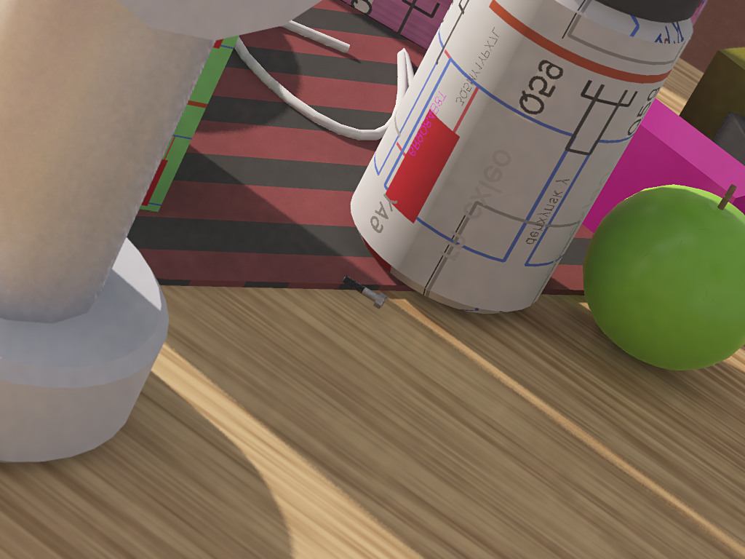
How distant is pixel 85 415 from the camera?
0.567 m

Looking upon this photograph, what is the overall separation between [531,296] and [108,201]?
245 millimetres

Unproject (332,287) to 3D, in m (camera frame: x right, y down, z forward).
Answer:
(-0.014, 0.003, 0.724)

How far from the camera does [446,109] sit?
715 millimetres

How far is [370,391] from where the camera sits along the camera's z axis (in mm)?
681

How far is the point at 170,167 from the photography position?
2.292 ft

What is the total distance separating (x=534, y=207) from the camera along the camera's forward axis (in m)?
0.720

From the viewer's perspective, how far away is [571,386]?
74.3 centimetres

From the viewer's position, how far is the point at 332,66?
2.871ft

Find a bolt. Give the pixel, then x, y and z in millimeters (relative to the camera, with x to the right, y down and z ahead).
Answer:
[366,292], at (-2, 4, 722)

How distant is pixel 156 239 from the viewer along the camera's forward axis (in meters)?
0.695

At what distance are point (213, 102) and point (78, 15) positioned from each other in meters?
0.284

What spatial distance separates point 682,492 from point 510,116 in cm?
14.5

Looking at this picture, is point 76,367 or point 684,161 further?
point 684,161

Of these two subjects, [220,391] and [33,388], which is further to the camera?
[220,391]

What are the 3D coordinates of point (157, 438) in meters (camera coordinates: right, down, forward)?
(-0.064, 0.047, 0.607)

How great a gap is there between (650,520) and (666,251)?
0.350 ft
